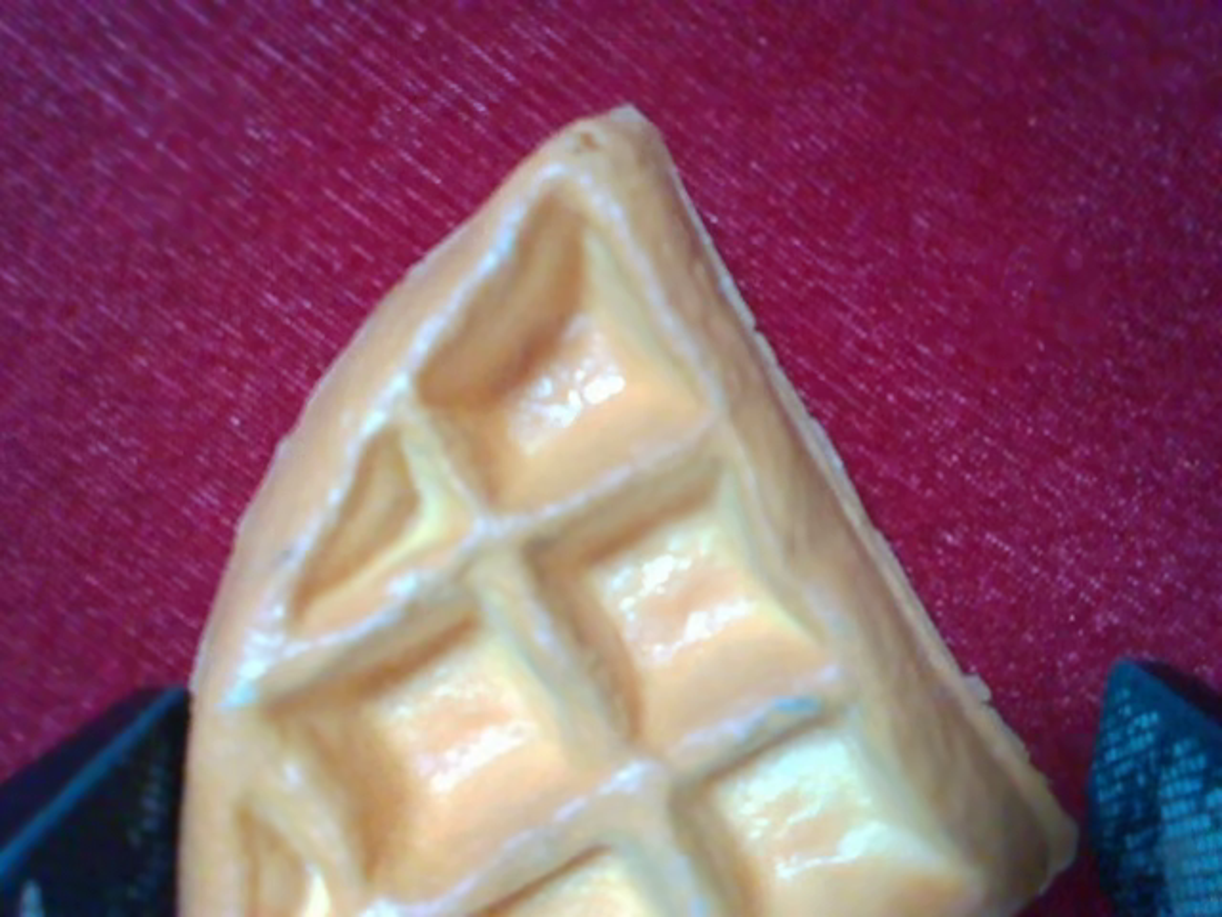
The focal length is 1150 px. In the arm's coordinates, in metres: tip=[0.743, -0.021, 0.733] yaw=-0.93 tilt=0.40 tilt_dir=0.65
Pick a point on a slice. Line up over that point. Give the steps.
Slice: at (569, 639)
Where the gripper would land: (652, 760)
Offset right in the image ≈ -0.007 m
Offset up in the image ≈ 0.015 m
Image right, in the arm's axes = (cos(yaw), sin(yaw)) = (cos(-0.93), sin(-0.93)) = (0.598, -0.802)
Image up, in the arm's axes = (-sin(yaw), cos(yaw)) = (0.802, 0.598)
Move = offset right × image right + offset up × image up = -0.007 × (0.598, -0.802) + 0.015 × (0.802, 0.598) = (0.008, 0.015) m
Goal = tip + move = (0.743, -0.021) + (0.008, 0.015) = (0.751, -0.006) m
Length of the move = √(0.008² + 0.015²) = 0.017 m
Lined up to begin with (within 0.02 m)? 0.017 < 0.02, so yes
